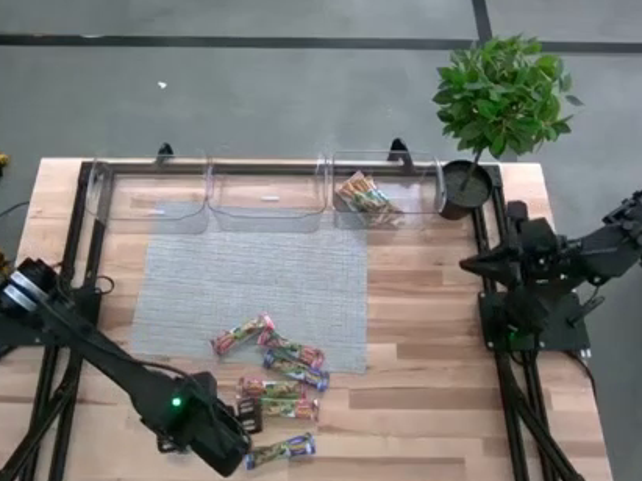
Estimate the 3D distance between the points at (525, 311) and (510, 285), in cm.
6.3
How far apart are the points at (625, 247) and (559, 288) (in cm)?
32.9
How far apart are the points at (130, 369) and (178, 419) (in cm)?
9.4
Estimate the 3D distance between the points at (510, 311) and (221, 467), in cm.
59.8
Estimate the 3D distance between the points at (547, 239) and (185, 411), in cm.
53.3
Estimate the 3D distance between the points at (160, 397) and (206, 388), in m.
0.17
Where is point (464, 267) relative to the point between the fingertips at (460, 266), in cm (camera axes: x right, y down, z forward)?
0.4, 0.2, -0.9
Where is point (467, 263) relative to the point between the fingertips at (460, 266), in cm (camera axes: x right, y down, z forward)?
0.8, -0.5, -1.0
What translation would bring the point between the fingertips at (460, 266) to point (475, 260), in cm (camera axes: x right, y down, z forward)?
1.8, -1.0, -1.4
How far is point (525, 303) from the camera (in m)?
0.66
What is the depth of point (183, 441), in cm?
67.6
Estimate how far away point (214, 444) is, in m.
0.68
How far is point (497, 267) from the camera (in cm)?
71.9
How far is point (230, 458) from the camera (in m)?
0.68
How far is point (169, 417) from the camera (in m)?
0.66
